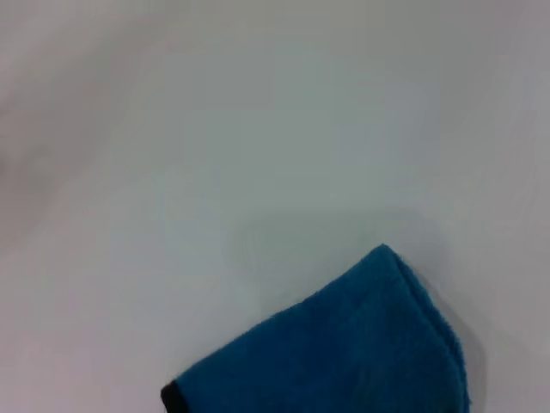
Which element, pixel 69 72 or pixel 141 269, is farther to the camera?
pixel 69 72

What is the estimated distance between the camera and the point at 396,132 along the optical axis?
0.273 m

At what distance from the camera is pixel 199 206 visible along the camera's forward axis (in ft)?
0.910

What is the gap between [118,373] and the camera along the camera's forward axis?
236 millimetres

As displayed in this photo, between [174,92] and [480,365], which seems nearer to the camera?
[480,365]

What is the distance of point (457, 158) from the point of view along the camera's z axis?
9.97 inches

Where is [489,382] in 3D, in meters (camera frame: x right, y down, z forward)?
(0.077, 0.065, 0.195)

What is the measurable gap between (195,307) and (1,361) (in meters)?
0.097

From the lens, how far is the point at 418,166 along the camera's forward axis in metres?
0.258

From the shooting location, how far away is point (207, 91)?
31.9 cm

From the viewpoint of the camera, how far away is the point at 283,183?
0.272 meters

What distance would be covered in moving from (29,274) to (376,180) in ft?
0.611

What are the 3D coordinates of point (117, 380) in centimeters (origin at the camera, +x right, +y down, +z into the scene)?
(-7.3, 7.7, 23.4)

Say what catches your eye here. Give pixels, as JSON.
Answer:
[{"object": "rag", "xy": [344, 356]}]

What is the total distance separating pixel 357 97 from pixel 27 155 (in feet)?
0.673

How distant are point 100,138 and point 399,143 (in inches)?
7.03

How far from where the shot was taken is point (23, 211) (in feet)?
0.989
